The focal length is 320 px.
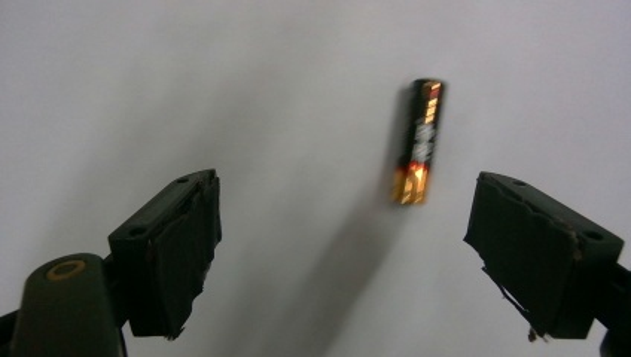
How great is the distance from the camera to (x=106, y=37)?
5.25 inches

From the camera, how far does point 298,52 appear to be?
13.5 cm

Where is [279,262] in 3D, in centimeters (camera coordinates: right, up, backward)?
(-1.5, -3.5, -13.7)

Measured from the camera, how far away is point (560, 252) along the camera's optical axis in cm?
6.6

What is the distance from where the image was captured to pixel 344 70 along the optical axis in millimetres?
136

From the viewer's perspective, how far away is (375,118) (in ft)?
0.448

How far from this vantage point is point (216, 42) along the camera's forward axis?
0.134 metres

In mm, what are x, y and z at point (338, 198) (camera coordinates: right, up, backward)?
(10, -8, -137)

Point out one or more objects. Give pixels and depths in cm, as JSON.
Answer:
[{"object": "small black-and-gold battery", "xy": [418, 140], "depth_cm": 13.0}]

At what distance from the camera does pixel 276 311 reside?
0.137 meters

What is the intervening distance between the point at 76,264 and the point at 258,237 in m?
0.077

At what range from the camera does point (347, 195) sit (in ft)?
0.449

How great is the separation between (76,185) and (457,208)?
0.161 meters

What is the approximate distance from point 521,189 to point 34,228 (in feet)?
0.588

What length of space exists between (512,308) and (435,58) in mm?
113
